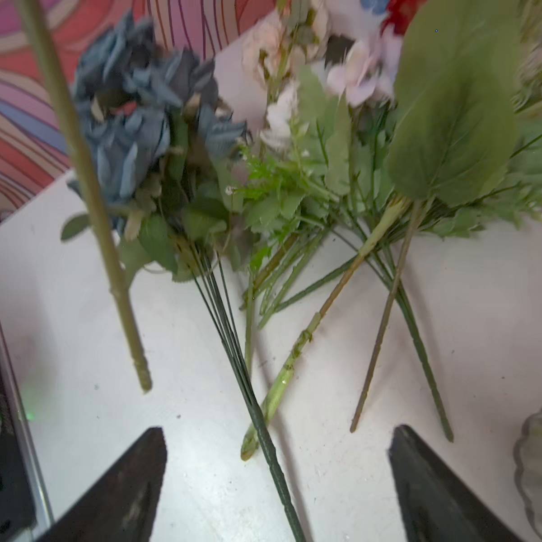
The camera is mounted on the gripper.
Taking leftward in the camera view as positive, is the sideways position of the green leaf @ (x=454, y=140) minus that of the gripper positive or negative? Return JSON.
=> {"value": "negative"}
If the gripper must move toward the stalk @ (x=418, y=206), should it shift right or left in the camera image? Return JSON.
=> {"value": "right"}
